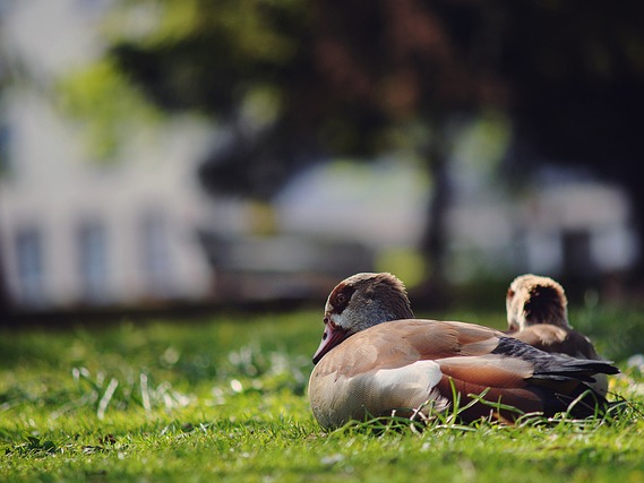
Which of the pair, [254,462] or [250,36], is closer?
[254,462]

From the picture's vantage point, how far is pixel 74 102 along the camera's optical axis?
65.1 ft

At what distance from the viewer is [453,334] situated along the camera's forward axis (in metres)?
3.66

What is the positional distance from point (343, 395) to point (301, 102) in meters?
10.2

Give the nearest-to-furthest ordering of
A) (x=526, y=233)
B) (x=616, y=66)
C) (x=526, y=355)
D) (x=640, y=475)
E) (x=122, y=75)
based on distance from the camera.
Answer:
(x=640, y=475) < (x=526, y=355) < (x=616, y=66) < (x=122, y=75) < (x=526, y=233)

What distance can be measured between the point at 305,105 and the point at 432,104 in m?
2.04

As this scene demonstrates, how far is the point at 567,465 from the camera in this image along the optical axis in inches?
111

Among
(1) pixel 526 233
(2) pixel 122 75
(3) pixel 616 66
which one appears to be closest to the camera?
(3) pixel 616 66

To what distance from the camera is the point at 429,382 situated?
3.46 m

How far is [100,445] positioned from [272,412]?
0.96 metres

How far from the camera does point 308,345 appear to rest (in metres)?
7.83

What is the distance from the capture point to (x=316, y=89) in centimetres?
1323

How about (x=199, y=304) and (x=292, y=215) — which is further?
(x=292, y=215)

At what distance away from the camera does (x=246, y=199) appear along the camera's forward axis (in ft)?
63.2

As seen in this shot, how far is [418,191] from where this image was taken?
91.0ft

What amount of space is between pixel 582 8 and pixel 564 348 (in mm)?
9126

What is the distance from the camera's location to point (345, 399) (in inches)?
142

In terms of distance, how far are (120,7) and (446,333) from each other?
13074 mm

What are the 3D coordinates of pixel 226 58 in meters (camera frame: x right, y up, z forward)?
(-1.51, 2.91, 13.42)

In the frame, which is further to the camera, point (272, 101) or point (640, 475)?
point (272, 101)

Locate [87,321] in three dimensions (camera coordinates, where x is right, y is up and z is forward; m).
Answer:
(-3.72, -1.28, 13.46)

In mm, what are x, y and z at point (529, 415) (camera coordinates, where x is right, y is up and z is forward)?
(833, -701, 3378)

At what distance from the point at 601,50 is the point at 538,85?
5.24ft
